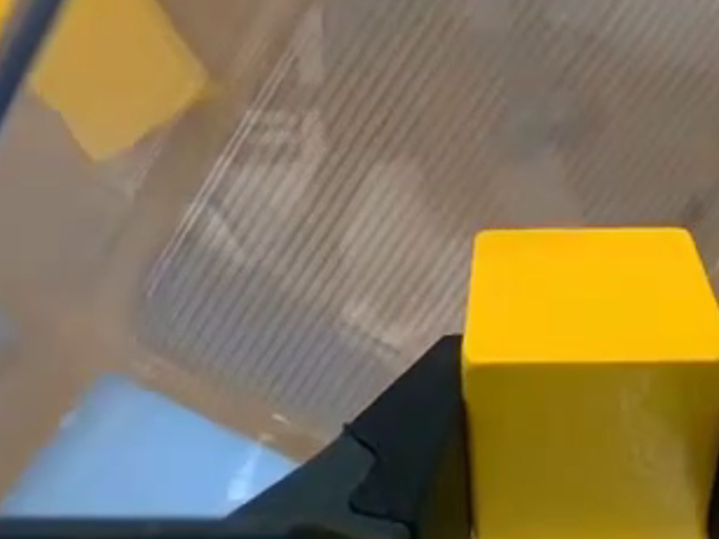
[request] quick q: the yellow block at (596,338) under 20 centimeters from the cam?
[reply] Yes.
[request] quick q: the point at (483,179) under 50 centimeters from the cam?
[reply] Yes.
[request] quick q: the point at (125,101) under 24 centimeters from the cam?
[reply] Yes.
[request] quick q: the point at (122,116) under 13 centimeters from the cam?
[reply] No.
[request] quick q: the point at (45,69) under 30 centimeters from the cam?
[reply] Yes.
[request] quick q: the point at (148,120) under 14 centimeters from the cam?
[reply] No.
